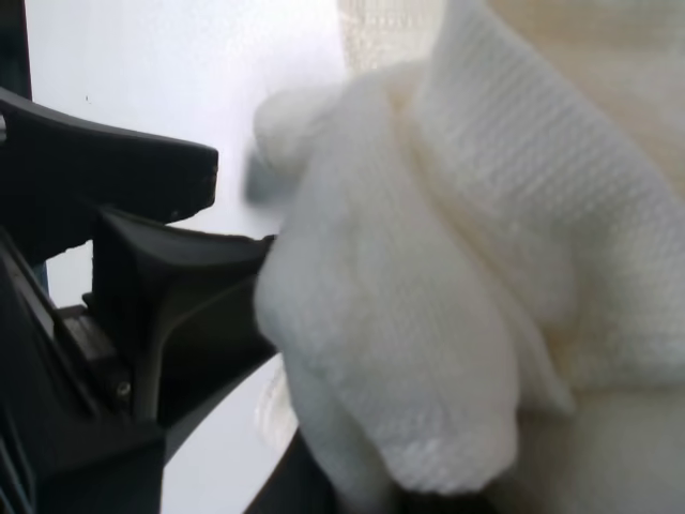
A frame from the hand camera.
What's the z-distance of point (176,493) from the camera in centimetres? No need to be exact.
Depth: 32cm.
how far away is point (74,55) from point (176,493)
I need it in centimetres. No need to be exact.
approx 21cm
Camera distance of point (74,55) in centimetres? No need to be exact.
I'd estimate 30cm.
